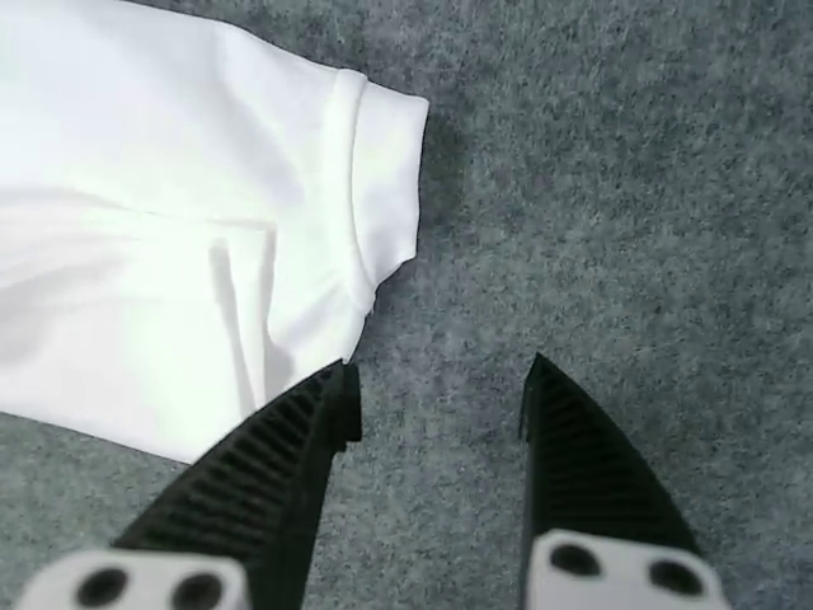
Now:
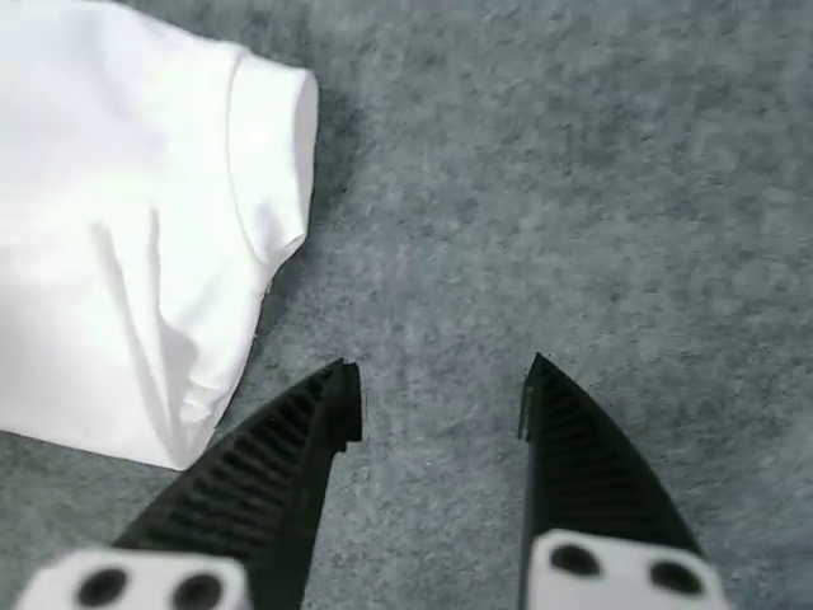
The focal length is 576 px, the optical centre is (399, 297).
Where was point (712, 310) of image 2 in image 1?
[752, 327]
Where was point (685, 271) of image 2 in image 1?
[728, 287]
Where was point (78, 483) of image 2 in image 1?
[115, 476]
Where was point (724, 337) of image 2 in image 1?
[763, 353]
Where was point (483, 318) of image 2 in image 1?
[524, 327]
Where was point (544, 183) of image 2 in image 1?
[592, 195]
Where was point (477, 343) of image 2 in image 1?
[516, 351]
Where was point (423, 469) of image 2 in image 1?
[457, 474]
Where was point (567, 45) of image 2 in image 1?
[623, 59]
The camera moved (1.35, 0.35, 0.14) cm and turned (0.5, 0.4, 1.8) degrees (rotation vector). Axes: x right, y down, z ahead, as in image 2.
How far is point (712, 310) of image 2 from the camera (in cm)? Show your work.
Same point in image 1: (752, 327)
Lens distortion: small
Corrected for the turn = (752, 327) rotated by (-0.5, -0.4, -1.8) degrees = (747, 321)
Disparity in x = 747 - 712 = 35 px
Pixels from centre = 747 - 399 = 348 px
Depth = (focal length · move right - pixels from centre · move ahead) / disparity = (576 · 1.35 - 348 · 0.14) / 35 = (777.6 - 48.72) / 35 = 728.88 / 35 = 20.8 cm
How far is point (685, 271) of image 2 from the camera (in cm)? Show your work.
Same point in image 1: (728, 287)
Lens distortion: small
Corrected for the turn = (728, 287) rotated by (-0.5, -0.4, -1.8) degrees = (722, 282)
Disparity in x = 722 - 685 = 37 px
Pixels from centre = 722 - 399 = 323 px
Depth = (focal length · move right - pixels from centre · move ahead) / disparity = (576 · 1.35 - 323 · 0.14) / 37 = (777.6 - 45.22) / 37 = 732.38 / 37 = 19.8 cm
